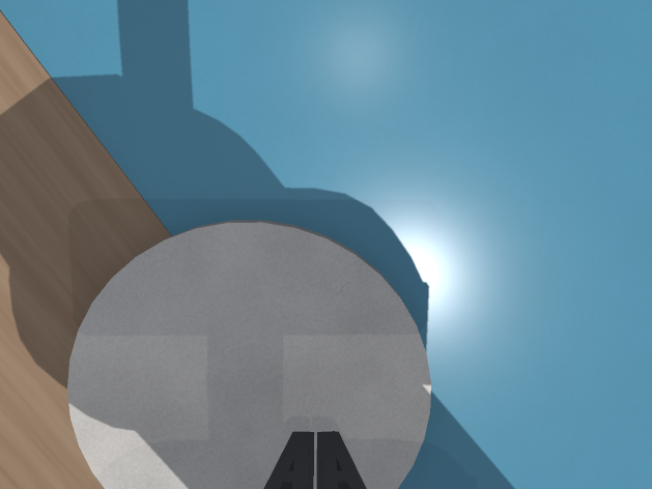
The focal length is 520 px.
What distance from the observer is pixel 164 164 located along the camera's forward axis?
0.13 m

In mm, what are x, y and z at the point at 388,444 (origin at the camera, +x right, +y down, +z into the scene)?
(17, 55, 143)

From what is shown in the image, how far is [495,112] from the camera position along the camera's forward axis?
0.13 metres

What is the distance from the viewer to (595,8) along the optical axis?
0.12 m

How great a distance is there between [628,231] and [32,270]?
6.17 inches

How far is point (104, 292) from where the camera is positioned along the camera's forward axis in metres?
0.13

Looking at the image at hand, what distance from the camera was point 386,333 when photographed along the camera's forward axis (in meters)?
0.14

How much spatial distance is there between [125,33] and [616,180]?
0.423ft

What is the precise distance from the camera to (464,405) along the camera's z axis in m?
0.15

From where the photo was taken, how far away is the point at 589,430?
0.485 feet

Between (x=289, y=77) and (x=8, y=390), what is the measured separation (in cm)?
11.2

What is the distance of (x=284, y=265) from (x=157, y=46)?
2.44 inches

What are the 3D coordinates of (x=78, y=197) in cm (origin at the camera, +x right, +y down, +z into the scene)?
(-6.3, -1.2, 13.3)

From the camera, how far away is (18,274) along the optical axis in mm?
137

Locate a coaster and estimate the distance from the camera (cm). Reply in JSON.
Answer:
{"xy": [244, 369], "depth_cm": 13.9}
